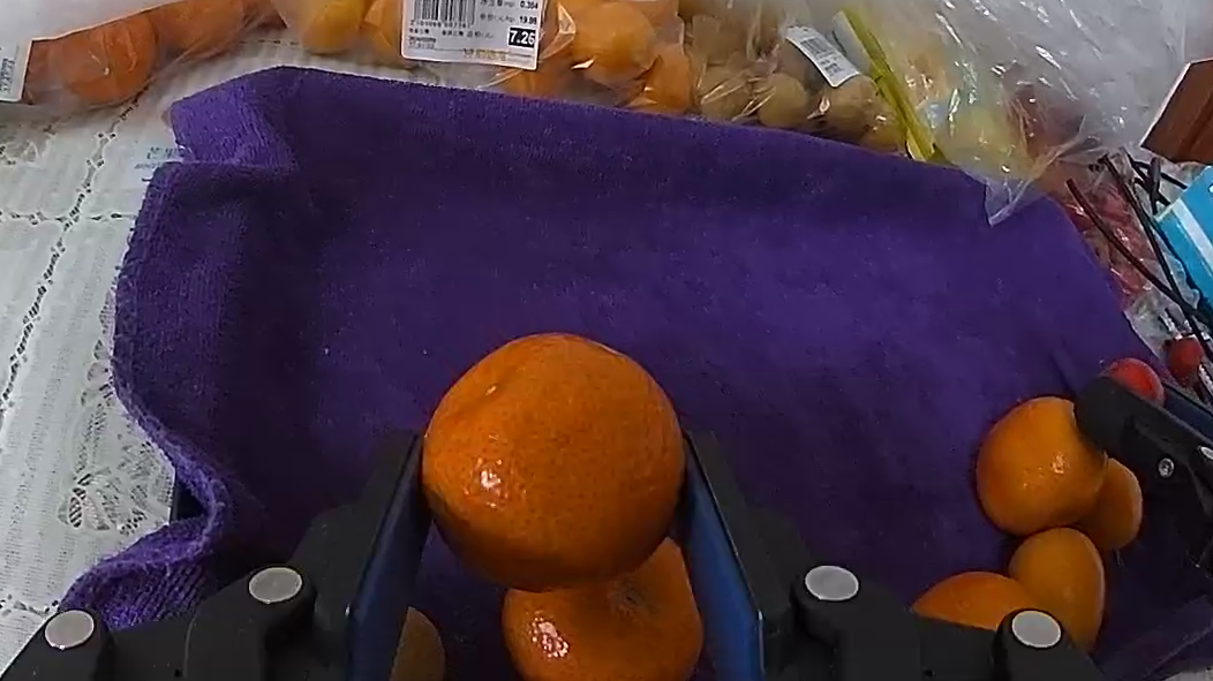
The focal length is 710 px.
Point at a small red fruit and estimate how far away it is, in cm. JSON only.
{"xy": [1129, 371], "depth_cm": 15.8}
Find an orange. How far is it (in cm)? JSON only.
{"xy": [552, 448], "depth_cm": 9.8}
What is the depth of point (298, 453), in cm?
15.1
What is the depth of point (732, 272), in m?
0.233
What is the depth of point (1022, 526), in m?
0.166
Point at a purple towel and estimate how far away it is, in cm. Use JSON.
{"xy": [828, 308], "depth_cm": 23.4}
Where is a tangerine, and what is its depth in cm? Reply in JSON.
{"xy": [1039, 469], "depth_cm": 16.3}
